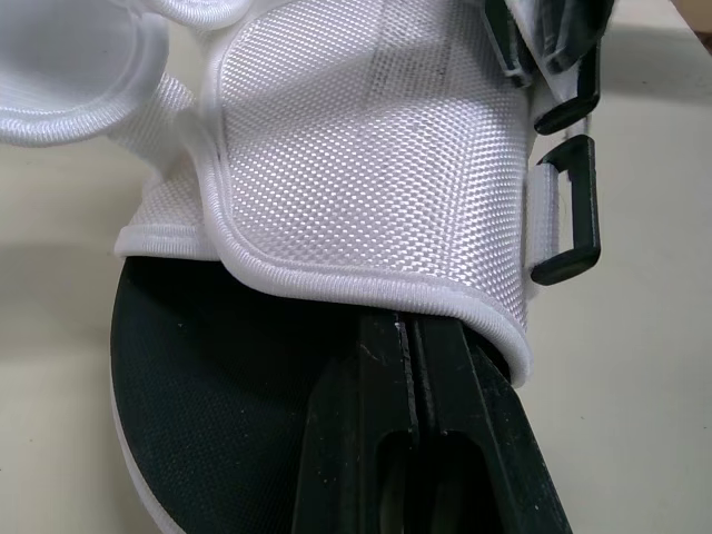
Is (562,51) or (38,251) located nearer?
(562,51)

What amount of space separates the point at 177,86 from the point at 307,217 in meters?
0.06

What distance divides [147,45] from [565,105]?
0.10 metres

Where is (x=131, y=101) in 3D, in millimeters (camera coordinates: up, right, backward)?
(37, -50, -97)

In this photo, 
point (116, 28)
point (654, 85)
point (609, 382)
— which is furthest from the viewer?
point (654, 85)

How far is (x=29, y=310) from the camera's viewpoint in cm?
11.7

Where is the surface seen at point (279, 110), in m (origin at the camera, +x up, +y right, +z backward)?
(0.036, -0.018, -0.101)

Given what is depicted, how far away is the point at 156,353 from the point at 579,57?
0.376 feet

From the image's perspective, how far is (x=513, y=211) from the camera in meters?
0.09

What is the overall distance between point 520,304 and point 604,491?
5.5cm

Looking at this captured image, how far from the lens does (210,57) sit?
11.6 cm

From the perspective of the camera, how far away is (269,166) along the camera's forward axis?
3.75 inches

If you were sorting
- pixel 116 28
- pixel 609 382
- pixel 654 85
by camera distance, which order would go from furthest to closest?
pixel 654 85
pixel 609 382
pixel 116 28

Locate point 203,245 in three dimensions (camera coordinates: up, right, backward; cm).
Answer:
(0.5, -3.6, -10.2)

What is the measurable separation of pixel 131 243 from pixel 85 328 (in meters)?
0.03

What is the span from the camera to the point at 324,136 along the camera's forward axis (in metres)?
0.10

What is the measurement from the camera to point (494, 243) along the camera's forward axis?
8.5 centimetres

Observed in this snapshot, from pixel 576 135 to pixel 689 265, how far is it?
84 millimetres

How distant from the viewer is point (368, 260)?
77 mm

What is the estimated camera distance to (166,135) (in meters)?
0.11

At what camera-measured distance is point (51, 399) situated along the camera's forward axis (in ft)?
0.34

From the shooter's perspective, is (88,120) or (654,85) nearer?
(88,120)

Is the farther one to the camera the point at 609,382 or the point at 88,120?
the point at 609,382
